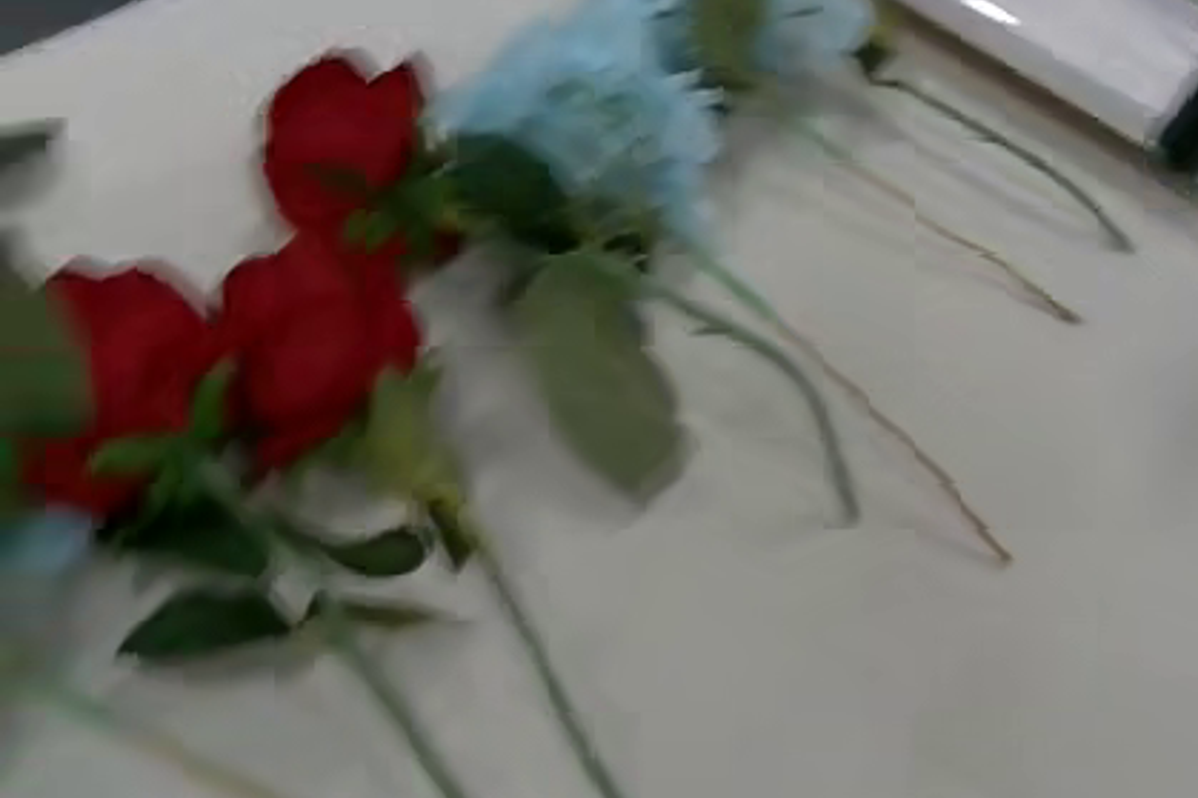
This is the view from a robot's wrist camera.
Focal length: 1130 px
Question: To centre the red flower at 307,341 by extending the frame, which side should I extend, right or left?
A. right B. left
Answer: B

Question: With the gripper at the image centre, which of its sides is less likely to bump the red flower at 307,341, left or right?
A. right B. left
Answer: A

